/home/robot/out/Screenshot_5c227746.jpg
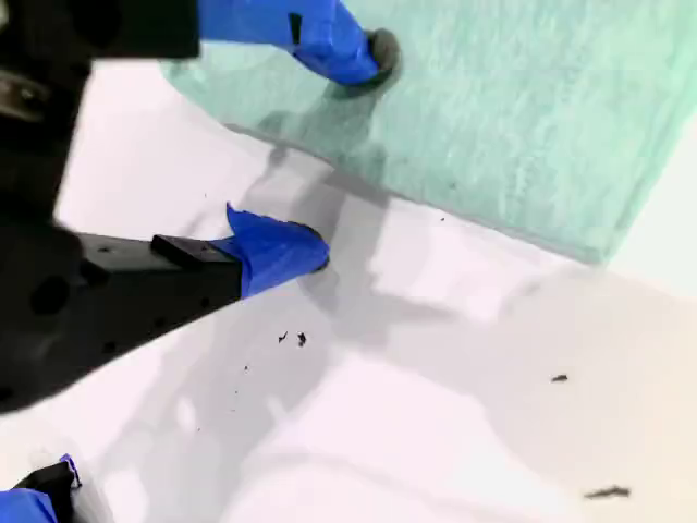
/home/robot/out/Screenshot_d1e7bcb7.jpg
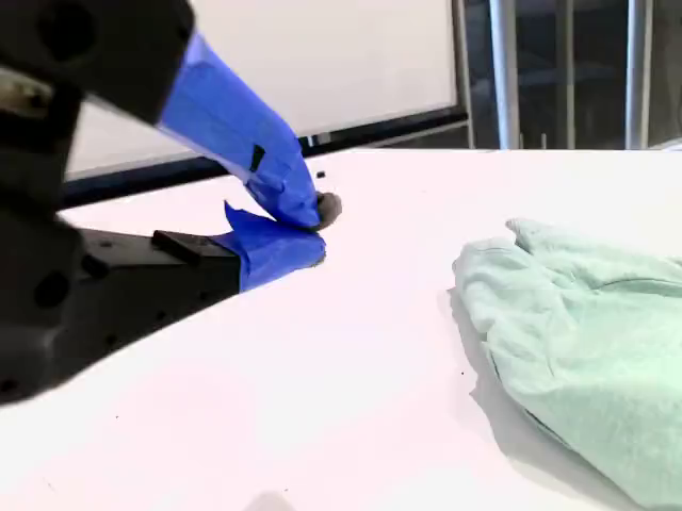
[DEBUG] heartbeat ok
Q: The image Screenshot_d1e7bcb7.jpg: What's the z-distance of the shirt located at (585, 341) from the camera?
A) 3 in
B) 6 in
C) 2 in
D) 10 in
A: B
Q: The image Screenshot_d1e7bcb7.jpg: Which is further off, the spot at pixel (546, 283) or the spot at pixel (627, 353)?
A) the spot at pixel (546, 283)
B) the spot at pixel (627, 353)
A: A
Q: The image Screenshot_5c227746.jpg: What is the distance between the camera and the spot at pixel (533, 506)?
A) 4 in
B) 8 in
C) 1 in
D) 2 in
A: A
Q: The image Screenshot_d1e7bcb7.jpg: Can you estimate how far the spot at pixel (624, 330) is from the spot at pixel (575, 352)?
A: 1 in
